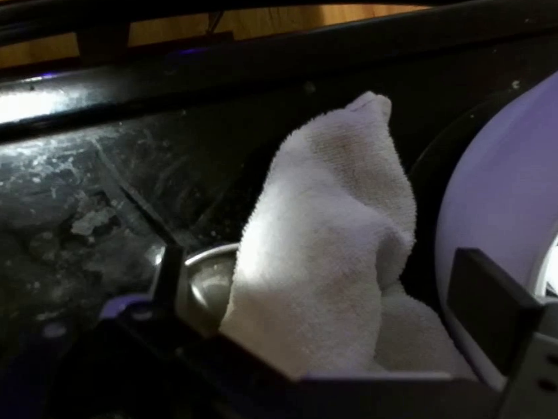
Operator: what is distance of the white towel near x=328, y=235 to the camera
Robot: 208 millimetres
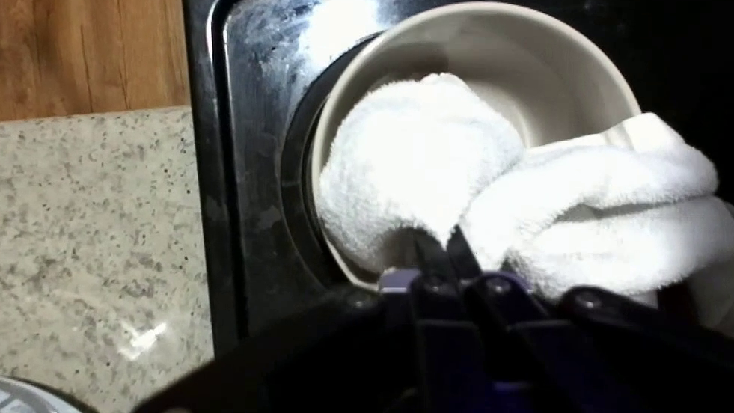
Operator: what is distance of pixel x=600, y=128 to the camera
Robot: 280 millimetres
